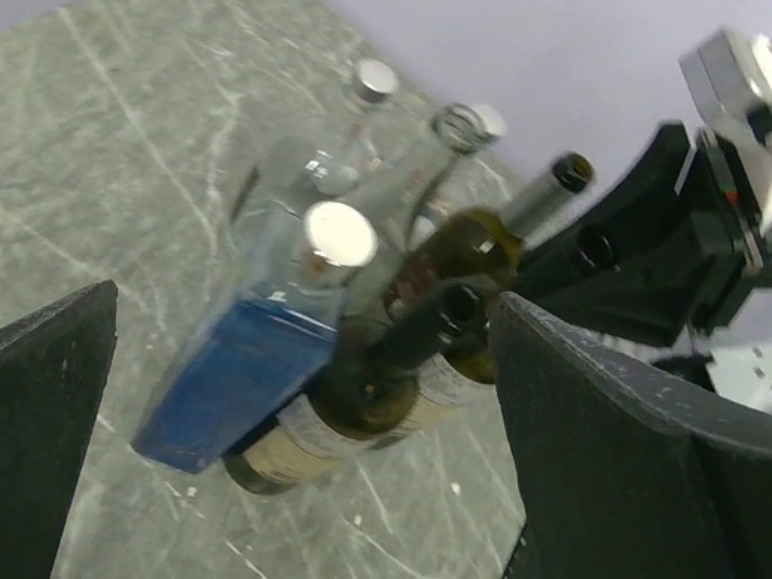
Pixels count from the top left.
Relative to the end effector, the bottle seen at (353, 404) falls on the right.
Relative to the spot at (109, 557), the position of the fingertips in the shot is higher.
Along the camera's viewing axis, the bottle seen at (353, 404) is 0.371 metres out.
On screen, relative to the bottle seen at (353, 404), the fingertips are higher.
